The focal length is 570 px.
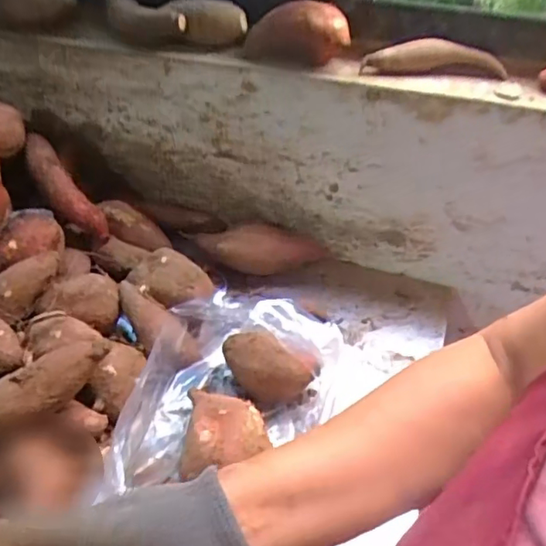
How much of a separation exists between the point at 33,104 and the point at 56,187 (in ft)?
0.450

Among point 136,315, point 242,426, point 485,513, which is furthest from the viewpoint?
point 136,315

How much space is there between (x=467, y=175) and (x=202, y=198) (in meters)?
0.331

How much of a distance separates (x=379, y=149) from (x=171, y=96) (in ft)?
0.803

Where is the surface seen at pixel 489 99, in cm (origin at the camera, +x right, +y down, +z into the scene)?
(21.5, -17.2, 56.2)

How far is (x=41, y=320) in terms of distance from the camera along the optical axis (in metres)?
0.548

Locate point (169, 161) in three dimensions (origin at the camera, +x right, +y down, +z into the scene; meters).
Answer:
(-0.132, -0.143, 0.722)

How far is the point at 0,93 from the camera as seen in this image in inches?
28.67

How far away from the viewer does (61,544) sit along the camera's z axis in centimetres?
25.5

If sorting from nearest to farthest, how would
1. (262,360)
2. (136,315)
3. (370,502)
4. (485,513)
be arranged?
(485,513) < (370,502) < (262,360) < (136,315)

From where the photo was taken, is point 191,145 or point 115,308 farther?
point 191,145

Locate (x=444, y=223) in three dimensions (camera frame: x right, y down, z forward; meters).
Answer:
(0.199, -0.058, 0.658)

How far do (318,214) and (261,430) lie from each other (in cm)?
30.7

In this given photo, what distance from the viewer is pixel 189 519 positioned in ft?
0.874

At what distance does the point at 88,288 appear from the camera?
23.33 inches

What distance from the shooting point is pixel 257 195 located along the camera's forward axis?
28.09 inches

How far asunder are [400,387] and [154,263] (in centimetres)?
36.6

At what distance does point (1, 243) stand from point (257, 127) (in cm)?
30.9

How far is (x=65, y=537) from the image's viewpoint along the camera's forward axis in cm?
25.6

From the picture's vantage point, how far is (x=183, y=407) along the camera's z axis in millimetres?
561

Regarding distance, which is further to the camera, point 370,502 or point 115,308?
point 115,308

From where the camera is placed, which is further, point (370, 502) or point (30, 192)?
point (30, 192)

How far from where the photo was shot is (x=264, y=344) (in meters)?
0.537
